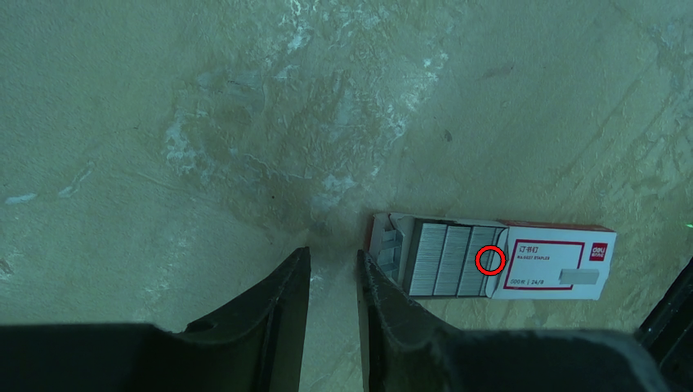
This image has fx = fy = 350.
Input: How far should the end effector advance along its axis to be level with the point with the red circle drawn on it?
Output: 1.0 centimeters.
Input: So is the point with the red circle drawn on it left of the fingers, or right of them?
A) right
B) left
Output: A)
